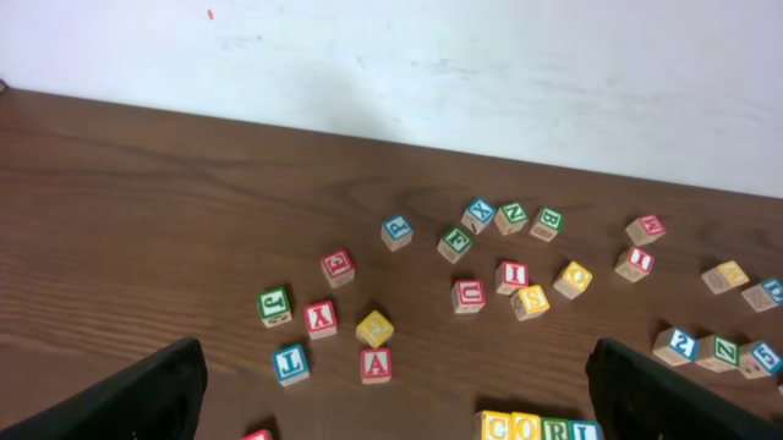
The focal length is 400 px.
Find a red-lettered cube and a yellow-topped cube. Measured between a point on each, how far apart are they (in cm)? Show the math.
Red-lettered cube: pixel (319, 312), depth: about 43.1 cm
Yellow-topped cube: pixel (373, 329), depth: about 42.9 cm
Difference across the image: about 6.1 cm
Depth difference = 43.1 - 42.9 = 0.2 cm
Distance = sqrt(difference across the image^2 + depth difference^2) = sqrt(6.1^2 + 0.2^2) = 6.1 cm
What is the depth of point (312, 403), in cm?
41.2
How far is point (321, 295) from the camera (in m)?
0.47
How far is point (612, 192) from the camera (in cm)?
59.9
